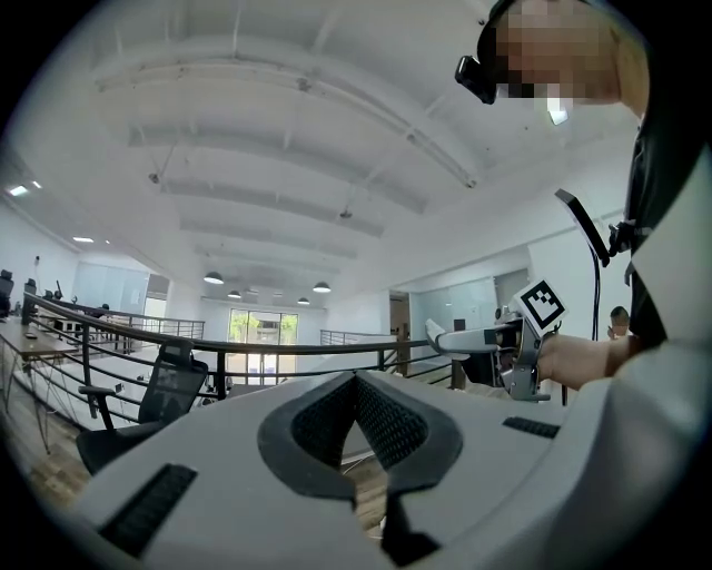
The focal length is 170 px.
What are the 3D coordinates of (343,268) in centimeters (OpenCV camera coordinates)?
(-55.1, -74.5, 665.8)

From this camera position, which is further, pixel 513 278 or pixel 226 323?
pixel 226 323

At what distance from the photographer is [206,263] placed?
5.277 metres

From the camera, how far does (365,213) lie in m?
3.935

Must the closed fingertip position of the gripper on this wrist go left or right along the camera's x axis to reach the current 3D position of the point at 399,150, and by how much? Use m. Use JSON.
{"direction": "right", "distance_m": 0.629}

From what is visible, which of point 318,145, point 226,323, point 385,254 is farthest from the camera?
point 226,323

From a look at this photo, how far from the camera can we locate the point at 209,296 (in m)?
6.155

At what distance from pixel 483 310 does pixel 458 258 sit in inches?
92.69

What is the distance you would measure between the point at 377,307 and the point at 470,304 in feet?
9.092

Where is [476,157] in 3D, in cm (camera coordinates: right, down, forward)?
(189.1, -205.8, 192.7)

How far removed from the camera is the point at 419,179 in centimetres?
276.7

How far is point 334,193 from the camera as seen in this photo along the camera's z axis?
3314 millimetres

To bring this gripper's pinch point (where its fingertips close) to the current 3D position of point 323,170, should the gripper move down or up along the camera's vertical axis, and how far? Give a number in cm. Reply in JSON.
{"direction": "up", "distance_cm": 201.0}

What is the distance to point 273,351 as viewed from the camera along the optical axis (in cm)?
118.3

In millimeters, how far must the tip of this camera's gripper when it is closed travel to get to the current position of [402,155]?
3193

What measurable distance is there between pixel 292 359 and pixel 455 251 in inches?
365.32

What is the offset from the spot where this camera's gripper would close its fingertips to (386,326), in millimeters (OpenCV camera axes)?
(901, 1156, 4941)

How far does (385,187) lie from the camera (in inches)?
117.67

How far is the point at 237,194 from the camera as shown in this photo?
3.020 meters

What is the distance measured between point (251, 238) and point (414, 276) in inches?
184.50

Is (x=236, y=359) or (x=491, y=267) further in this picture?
(x=236, y=359)

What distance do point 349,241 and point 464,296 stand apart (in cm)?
392.1

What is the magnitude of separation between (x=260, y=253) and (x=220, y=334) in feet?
14.210

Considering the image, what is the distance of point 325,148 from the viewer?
2.221 m

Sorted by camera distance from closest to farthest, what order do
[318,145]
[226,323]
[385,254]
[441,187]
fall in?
[318,145], [441,187], [385,254], [226,323]

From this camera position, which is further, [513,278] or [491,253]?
[513,278]

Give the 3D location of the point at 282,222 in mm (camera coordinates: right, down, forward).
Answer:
(-2034, -1779, 4179)
